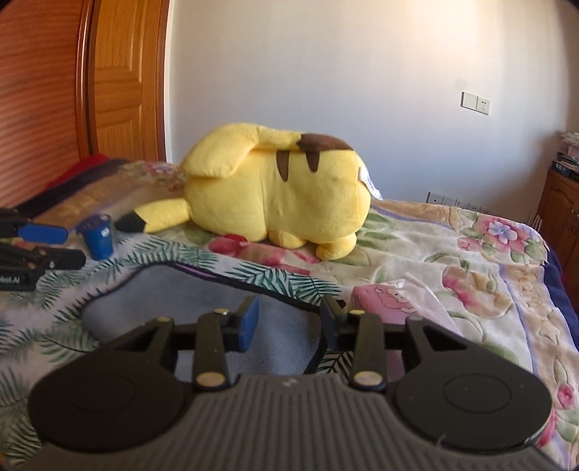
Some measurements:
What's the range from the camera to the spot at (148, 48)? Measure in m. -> 1.241 m
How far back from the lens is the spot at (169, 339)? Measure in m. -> 0.075 m
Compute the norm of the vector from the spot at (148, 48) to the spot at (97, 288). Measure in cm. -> 171.6 cm
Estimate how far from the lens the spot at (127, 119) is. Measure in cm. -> 132.0 cm
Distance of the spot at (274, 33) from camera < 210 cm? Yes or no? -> yes
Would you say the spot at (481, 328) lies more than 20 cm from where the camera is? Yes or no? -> yes
